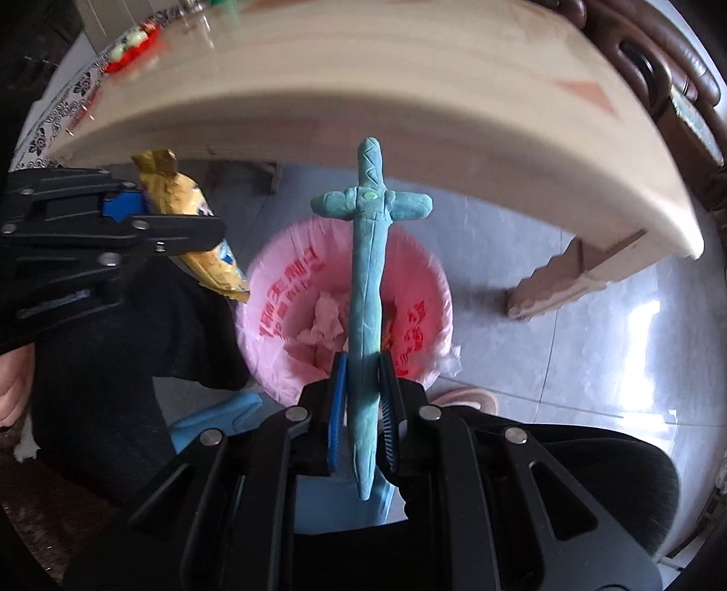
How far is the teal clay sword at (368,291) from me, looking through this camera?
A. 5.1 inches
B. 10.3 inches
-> A.
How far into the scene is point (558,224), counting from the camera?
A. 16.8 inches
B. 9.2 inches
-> B.
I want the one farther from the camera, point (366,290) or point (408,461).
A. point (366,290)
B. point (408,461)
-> A.
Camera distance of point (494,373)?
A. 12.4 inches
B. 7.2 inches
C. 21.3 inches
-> C.
